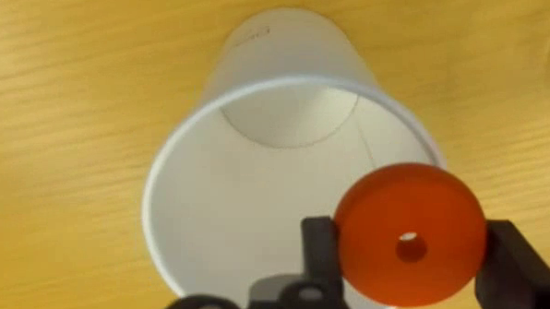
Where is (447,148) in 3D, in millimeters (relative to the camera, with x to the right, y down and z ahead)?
(78, -2, 306)

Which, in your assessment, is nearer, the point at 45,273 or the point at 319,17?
the point at 319,17

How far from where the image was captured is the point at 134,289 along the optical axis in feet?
1.133

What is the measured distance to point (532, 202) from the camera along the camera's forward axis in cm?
32.1

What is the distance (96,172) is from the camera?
31.1 cm

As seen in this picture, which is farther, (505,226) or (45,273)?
(45,273)

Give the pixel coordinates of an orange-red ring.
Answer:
(422, 203)

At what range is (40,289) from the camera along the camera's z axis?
1.132 feet

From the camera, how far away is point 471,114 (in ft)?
0.977

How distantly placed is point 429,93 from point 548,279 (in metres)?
0.168

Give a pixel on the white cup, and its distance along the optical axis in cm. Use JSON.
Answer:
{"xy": [284, 52], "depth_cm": 19.3}

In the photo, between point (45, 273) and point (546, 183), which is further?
point (45, 273)

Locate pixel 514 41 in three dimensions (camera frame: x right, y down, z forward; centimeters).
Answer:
(10.0, -4.7, 28.1)

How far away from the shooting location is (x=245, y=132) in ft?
0.950

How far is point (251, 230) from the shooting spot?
0.243m

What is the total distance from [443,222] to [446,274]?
13 mm

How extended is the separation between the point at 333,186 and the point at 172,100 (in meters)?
0.081

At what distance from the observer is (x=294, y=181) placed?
273 millimetres

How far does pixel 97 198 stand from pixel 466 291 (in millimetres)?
191
